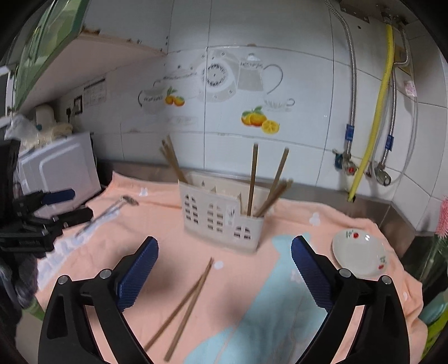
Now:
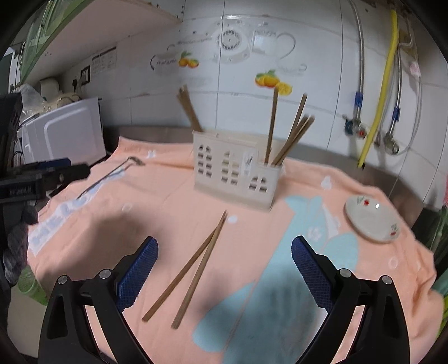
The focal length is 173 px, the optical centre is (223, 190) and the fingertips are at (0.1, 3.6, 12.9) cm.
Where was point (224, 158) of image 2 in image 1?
[208, 209]
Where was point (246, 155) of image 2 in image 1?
[229, 208]
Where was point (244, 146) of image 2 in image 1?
[227, 199]
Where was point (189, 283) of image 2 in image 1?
[178, 324]
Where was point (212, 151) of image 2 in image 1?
[197, 202]
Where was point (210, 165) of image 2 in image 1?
[196, 214]
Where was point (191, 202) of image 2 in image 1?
[180, 247]
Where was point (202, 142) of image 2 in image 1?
[188, 192]
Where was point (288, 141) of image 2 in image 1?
[268, 200]
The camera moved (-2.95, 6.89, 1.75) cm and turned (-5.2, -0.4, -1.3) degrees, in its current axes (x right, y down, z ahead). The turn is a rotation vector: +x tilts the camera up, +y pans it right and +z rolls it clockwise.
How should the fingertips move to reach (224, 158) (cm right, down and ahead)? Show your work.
Same point in image 1: (208, 209)
Lens distortion: small
Without the rotation = (208, 209) rotated by (5.2, 0.4, 1.3) degrees = (209, 193)
Shift in y = 193 - 158 = 35 px
Pixels from centre = 193 - 190 = 3 px
Depth = (focal length × move down - pixels from centre × move ahead) / shift = (173 × 6.89 - 3 × 1.75) / 35 = (1191.97 - 5.25) / 35 = 1186.72 / 35 = 33.9 cm
Right of the camera = (x - centre x) × depth / focal length = (224 - 223) × 33.9 / 173 = 0.2 cm
Down from the camera = (y - centre y) × depth / focal length = (158 - 190) × 33.9 / 173 = -6.3 cm
From the fingertips = (right, down, depth) - fingertips = (0.2, -6.3, 33.9) - (0.1, 3.6, 12.9) = (0.1, -9.9, 21.0) cm
Between the fingers? no
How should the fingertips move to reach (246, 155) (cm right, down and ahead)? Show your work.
Same point in image 1: (229, 208)
Lens distortion: small
Without the rotation = (229, 208) rotated by (5.2, 0.4, 1.3) degrees = (230, 192)
Shift in y = 192 - 155 = 37 px
Pixels from centre = 192 - 190 = 2 px
Depth = (focal length × move down - pixels from centre × move ahead) / shift = (173 × 6.89 - 2 × 1.75) / 37 = (1191.97 - 3.5) / 37 = 1188.47 / 37 = 32.1 cm
Right of the camera = (x - centre x) × depth / focal length = (246 - 223) × 32.1 / 173 = 4.3 cm
Down from the camera = (y - centre y) × depth / focal length = (155 - 190) × 32.1 / 173 = -6.5 cm
From the fingertips = (right, down, depth) - fingertips = (4.3, -6.5, 32.1) - (0.1, 3.6, 12.9) = (4.2, -10.1, 19.2) cm
Between the fingers? no
